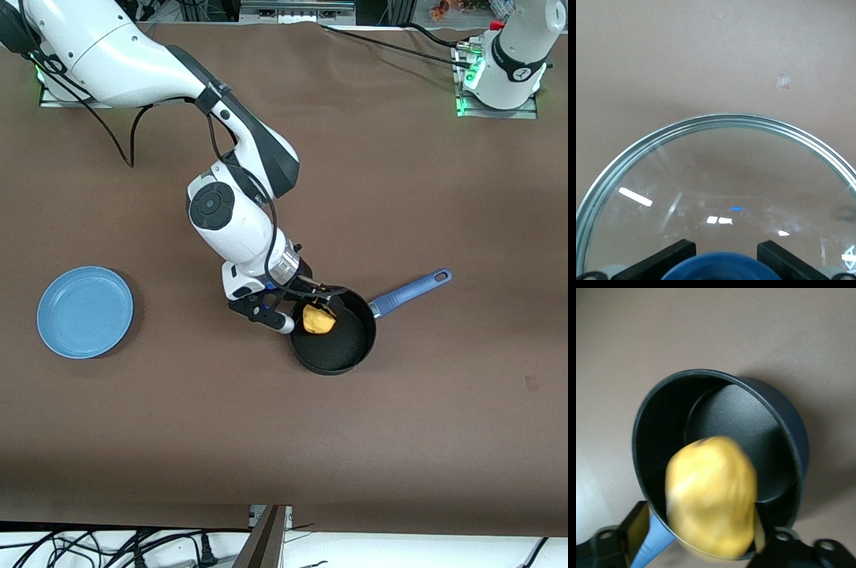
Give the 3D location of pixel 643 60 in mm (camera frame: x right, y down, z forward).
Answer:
(-127, -141, 557)

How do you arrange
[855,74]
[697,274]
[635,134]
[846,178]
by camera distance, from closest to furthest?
[697,274]
[846,178]
[855,74]
[635,134]

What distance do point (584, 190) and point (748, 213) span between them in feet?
1.10

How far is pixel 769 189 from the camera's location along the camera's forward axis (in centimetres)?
48.2

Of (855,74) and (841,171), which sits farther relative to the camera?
(855,74)

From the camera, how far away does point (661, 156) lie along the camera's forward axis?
0.50 metres

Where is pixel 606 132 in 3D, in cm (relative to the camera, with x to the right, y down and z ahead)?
(-19.9, -1.5, 59.1)

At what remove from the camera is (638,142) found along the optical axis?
180mm

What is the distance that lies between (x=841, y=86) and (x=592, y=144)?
46.9 centimetres

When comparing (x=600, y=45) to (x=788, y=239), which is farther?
(x=600, y=45)

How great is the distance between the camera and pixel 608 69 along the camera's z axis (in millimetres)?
566

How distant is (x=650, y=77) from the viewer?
0.56 meters

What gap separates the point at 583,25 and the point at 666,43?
146mm

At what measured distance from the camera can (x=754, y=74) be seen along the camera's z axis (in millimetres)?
546

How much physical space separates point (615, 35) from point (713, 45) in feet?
0.57

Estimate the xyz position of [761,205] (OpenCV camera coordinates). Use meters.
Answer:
(0.069, 0.100, 0.474)

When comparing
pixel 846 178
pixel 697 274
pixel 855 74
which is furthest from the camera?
pixel 855 74

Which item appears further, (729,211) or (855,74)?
(855,74)

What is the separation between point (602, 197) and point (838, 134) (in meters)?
0.47

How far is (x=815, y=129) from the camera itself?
0.56 meters

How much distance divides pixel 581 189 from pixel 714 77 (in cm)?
33.0

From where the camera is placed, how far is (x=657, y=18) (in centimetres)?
54.0

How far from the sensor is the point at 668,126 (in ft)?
0.59
